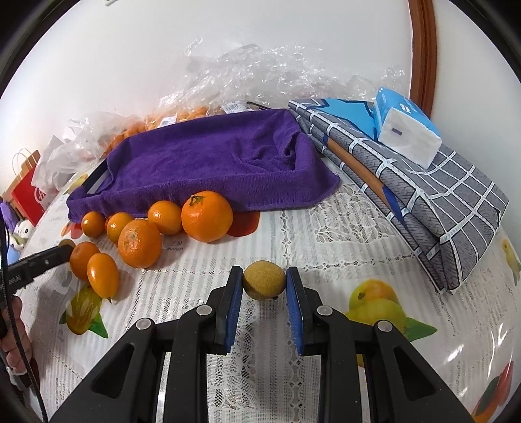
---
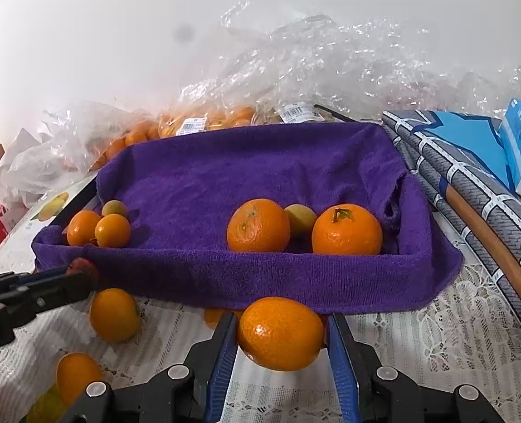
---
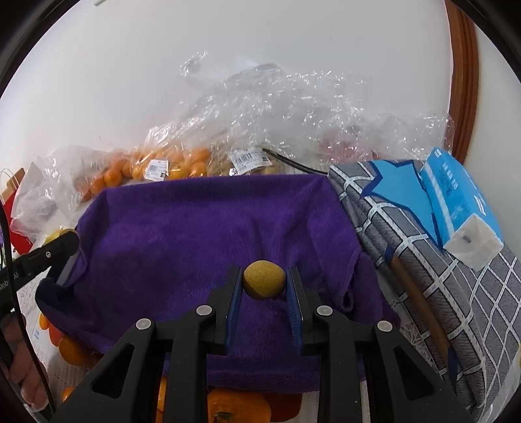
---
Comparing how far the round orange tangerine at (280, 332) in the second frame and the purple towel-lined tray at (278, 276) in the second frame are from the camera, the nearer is the round orange tangerine.
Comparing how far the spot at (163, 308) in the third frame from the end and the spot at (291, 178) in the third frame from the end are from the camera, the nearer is the spot at (163, 308) in the third frame from the end.
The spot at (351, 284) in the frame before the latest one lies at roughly 5.2 inches from the camera.
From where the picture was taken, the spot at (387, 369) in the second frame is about 2.7 inches away.
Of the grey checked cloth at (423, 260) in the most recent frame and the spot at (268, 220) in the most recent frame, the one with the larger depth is the spot at (268, 220) in the most recent frame.
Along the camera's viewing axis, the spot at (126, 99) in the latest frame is 11.5 inches out.
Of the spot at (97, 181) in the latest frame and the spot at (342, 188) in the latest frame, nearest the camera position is the spot at (342, 188) in the latest frame.
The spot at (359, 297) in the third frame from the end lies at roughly 4.7 inches from the camera.
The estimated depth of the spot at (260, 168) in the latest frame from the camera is 10.5 inches.
